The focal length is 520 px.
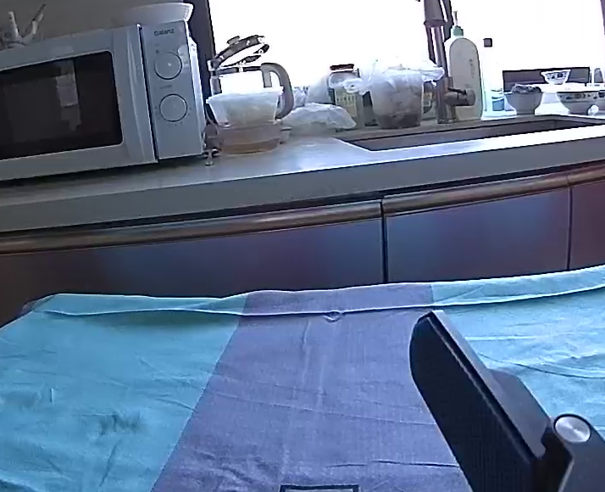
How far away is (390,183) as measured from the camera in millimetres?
728

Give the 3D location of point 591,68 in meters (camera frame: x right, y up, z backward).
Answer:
(0.959, 0.519, -1.426)

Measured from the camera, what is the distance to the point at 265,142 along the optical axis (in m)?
1.005

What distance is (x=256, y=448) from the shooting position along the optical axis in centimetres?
28.3

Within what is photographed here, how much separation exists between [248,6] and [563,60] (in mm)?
1018

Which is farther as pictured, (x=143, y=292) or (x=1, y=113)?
(x=1, y=113)

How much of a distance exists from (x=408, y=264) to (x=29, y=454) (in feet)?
1.947

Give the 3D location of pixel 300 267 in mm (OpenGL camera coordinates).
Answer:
(-3, -30, -735)

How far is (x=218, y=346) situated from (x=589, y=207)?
0.688 m

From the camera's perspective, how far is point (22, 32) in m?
0.948

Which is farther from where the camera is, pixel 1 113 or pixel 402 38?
pixel 402 38

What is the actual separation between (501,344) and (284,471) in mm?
192

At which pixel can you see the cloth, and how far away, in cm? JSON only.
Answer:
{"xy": [277, 439], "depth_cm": 28.9}

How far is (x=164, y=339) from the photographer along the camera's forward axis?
42.0 centimetres

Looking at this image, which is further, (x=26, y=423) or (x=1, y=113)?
(x=1, y=113)

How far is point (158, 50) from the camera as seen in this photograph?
81.8 centimetres

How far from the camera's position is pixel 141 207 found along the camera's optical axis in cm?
68.5

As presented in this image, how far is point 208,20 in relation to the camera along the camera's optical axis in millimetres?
1240
